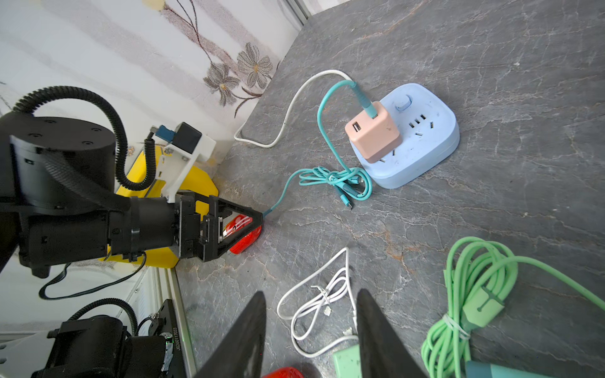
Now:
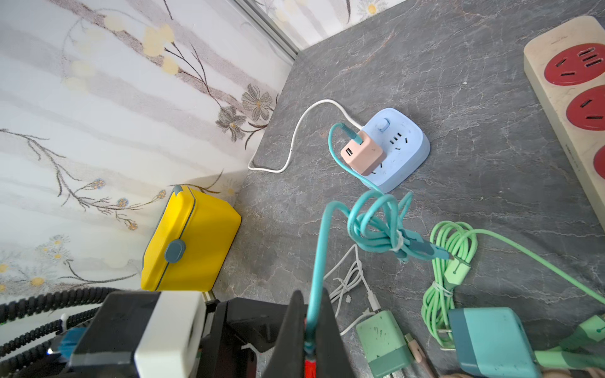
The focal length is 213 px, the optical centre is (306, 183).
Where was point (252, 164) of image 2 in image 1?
[240, 135]
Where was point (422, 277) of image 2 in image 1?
[428, 303]
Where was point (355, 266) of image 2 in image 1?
[342, 275]
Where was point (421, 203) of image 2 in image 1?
[438, 208]
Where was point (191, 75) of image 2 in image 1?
[179, 16]
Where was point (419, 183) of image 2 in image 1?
[438, 183]
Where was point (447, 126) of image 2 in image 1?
[485, 116]
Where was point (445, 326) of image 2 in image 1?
[456, 376]
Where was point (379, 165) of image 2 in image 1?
[391, 152]
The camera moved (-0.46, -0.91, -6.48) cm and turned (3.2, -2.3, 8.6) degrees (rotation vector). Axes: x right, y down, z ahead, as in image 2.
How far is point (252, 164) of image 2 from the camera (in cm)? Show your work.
Match in image 1: (240, 135)
Lens distortion: small
With the camera's turn undone = (240, 135) rotated by (-3.2, 2.3, -8.6) degrees = (244, 157)
Parallax in x = 244 - 252 = -8 px, too small to triangulate
Depth by eye ~ 65.3 cm
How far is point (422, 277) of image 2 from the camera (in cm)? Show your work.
Match in image 1: (428, 303)
Lens distortion: small, but non-square pixels can throw off triangulation
Depth by eye ~ 23.5 cm
